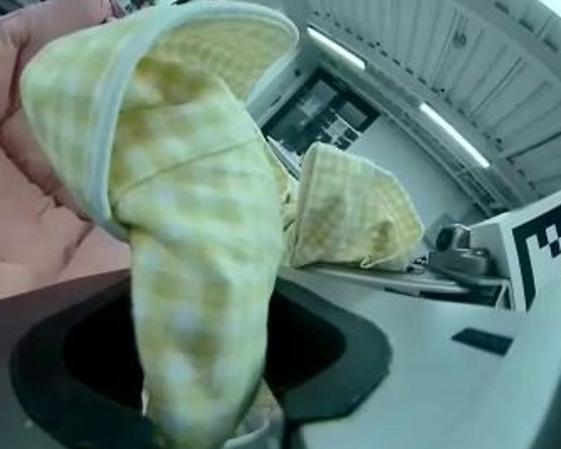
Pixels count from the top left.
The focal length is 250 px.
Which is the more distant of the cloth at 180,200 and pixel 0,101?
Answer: pixel 0,101
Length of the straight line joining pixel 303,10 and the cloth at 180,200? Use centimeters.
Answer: 485.5
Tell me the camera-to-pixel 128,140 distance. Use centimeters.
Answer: 5.7
